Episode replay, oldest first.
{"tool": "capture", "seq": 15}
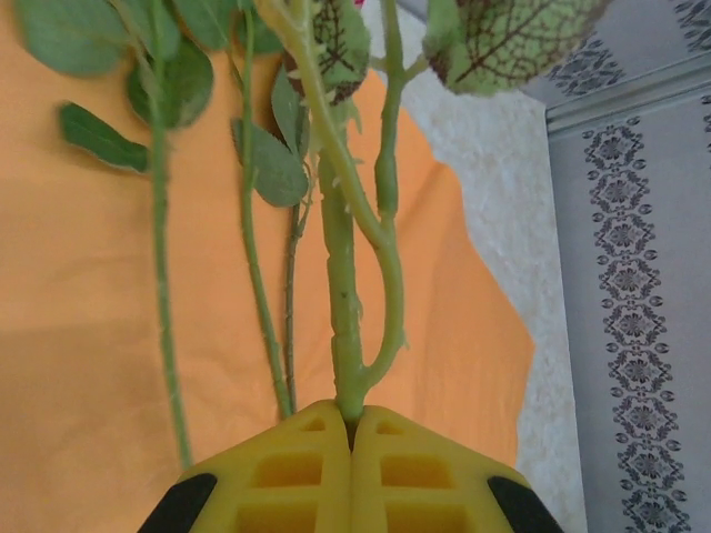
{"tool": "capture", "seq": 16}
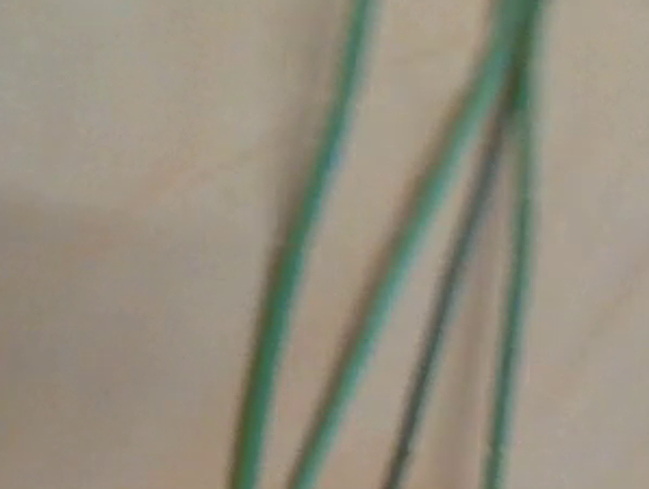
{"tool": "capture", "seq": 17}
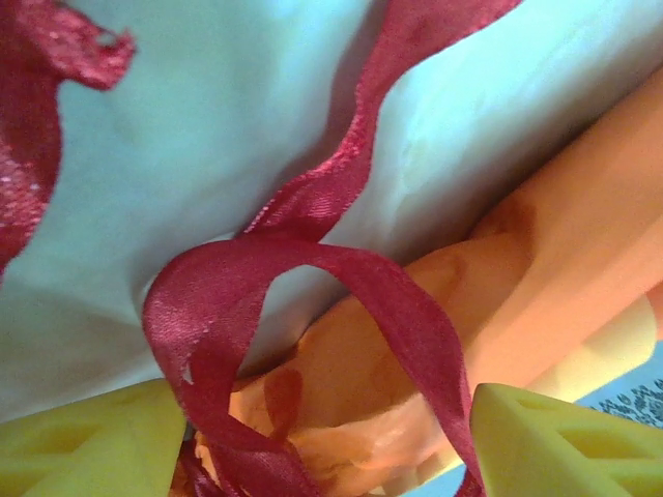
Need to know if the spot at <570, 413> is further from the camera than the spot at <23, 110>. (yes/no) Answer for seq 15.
Yes
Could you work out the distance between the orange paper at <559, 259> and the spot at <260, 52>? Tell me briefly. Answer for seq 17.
Somewhere around 9.4 cm.
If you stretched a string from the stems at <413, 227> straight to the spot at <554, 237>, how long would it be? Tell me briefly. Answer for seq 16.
Roughly 6.3 cm in a straight line.
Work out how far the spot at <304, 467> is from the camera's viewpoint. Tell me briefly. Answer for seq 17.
Estimated at 10.2 cm.
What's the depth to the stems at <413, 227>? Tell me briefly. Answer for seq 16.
Estimated at 23.0 cm.
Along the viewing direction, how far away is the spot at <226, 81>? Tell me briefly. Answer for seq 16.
Its depth is about 19.0 cm.
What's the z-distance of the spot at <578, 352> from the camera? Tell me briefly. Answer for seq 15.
The spot at <578, 352> sits about 61.2 cm away.
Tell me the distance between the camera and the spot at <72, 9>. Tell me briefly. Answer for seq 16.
Estimated at 16.8 cm.
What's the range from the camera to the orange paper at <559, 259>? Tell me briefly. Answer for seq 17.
10.9 cm.
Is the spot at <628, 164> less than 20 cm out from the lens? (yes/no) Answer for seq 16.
No
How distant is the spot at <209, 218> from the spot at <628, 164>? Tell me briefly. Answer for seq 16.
~15.9 cm
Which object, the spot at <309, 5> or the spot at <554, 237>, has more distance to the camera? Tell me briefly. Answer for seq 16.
The spot at <554, 237> is more distant.
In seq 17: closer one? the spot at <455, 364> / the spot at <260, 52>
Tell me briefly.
the spot at <260, 52>
